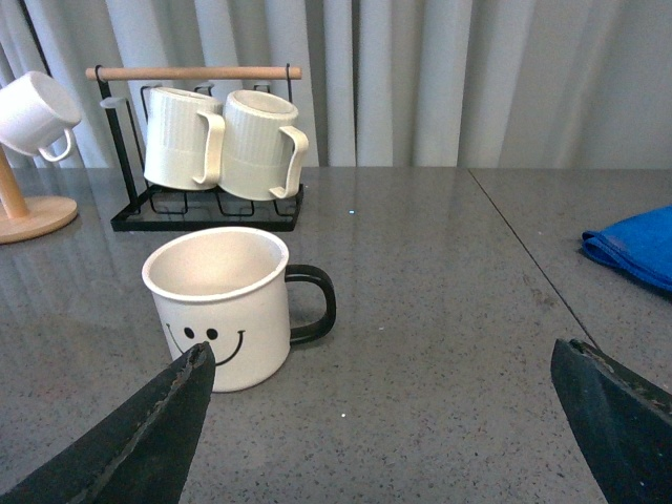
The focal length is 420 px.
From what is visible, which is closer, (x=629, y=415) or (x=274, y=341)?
(x=629, y=415)

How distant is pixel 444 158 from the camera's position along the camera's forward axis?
72.3cm

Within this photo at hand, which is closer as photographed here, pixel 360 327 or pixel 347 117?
pixel 360 327

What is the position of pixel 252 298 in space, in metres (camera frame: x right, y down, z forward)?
(-0.051, 0.025, 0.256)

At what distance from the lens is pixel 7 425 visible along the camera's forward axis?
0.888ft

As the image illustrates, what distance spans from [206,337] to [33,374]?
15.9 centimetres

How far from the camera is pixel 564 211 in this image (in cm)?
55.2

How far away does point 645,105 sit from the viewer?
68.5 centimetres

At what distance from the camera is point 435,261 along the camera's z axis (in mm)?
445

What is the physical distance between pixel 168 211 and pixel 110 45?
30.7 centimetres

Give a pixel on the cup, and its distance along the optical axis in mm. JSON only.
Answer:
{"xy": [223, 306], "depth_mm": 248}

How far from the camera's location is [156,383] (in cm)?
8.2

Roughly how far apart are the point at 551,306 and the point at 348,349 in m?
0.192

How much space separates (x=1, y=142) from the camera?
18.41 inches

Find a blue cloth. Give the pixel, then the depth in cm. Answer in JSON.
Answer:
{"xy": [638, 244], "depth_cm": 42.2}

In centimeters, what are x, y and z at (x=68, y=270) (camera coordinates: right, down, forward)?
(-28.1, 1.4, 43.5)

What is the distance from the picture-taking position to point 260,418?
27.5 centimetres

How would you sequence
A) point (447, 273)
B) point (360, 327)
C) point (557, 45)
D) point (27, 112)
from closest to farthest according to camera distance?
point (360, 327) < point (447, 273) < point (27, 112) < point (557, 45)

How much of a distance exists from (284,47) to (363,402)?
0.558 meters
